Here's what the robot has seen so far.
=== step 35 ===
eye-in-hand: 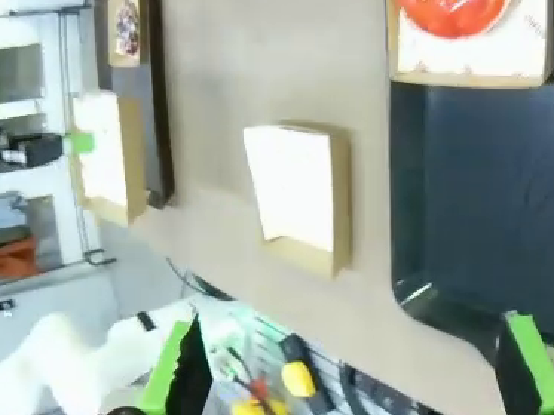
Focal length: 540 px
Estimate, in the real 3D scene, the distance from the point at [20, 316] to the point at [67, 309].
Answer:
397 millimeters.
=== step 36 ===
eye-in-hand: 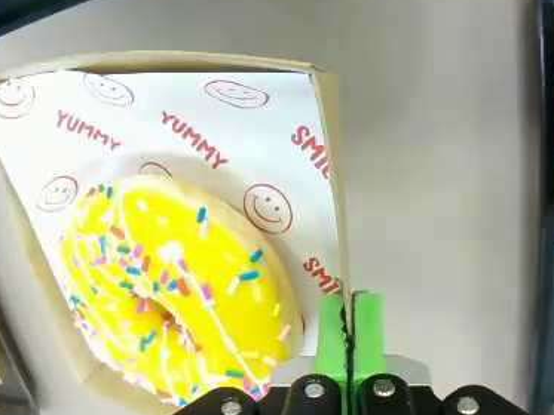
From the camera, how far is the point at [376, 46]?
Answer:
325 millimeters.
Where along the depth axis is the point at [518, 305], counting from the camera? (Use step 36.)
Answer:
376 millimeters.
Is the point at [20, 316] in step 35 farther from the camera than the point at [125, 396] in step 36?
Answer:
Yes.
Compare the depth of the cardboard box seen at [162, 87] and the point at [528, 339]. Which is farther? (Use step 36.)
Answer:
The point at [528, 339].
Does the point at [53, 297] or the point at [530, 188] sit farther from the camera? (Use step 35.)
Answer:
The point at [53, 297].
